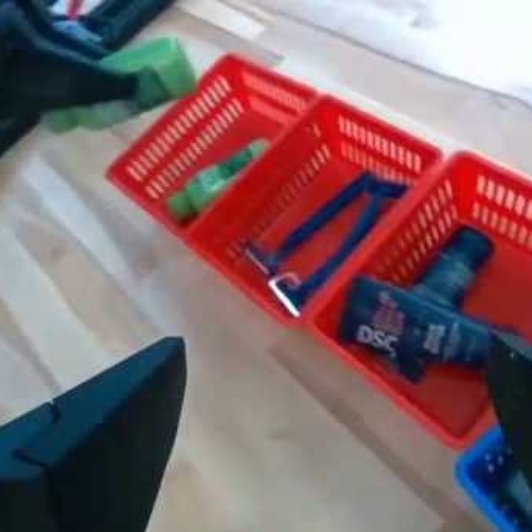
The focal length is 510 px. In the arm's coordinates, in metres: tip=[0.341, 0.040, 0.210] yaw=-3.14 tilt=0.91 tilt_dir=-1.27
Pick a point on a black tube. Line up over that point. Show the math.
Black tube: pixel (419, 318)
Spot straight below the gripper: (448, 479)
Gap right in the picture ≈ -0.002 m
Gap up in the picture ≈ 0.085 m
Picture right, in the arm's axes = (cos(yaw), sin(yaw)) = (cos(-3.14), sin(-3.14)) = (-1.000, -0.002)
Picture up, in the arm's axes = (-sin(yaw), cos(yaw)) = (0.002, -1.000)
Move = gap right × picture right + gap up × picture up = -0.002 × (-1.000, -0.002) + 0.085 × (0.002, -1.000) = (0.002, -0.085) m
Goal = tip + move = (0.341, 0.040) + (0.002, -0.085) = (0.343, -0.045) m
Length of the move = √(0.002² + (-0.085)²) = 0.085 m
Already lined up (within 0.02 m)? 0.085 ≥ 0.02, so no
